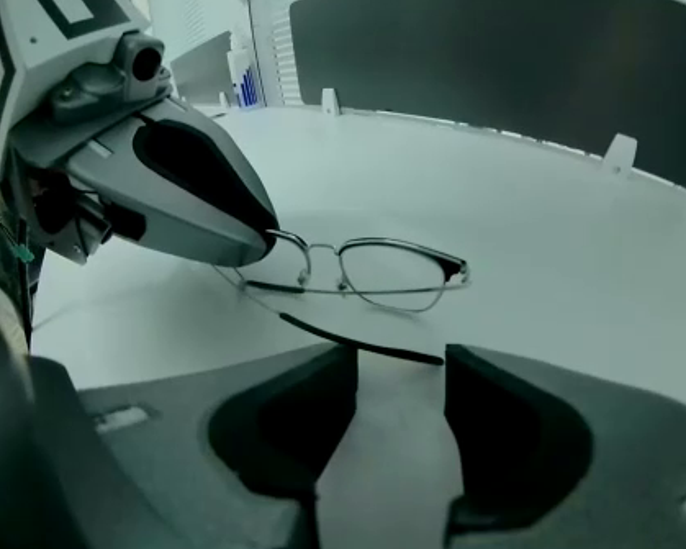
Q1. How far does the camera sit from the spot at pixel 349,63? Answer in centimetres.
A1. Depth: 36.3 cm.

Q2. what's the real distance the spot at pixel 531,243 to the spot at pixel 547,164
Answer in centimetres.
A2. Around 17.2 cm, point to point.

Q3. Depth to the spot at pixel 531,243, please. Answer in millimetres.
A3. Its depth is about 160 mm.

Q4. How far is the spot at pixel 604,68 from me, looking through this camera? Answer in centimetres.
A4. Roughly 12.1 cm from the viewpoint.

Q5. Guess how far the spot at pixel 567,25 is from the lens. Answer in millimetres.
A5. It's roughly 118 mm from the lens.

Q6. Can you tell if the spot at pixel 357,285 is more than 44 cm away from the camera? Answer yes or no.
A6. no

